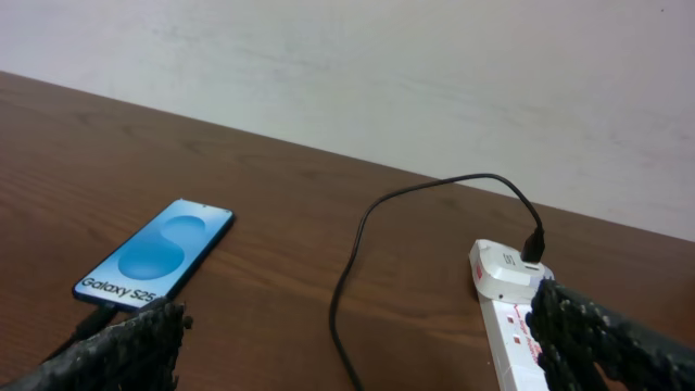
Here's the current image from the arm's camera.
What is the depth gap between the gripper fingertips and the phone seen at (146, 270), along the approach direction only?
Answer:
About 7.3 inches
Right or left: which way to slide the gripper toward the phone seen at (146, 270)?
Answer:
Left
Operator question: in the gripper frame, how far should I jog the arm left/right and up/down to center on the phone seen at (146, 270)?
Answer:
7.0 inches left / 4.8 inches down
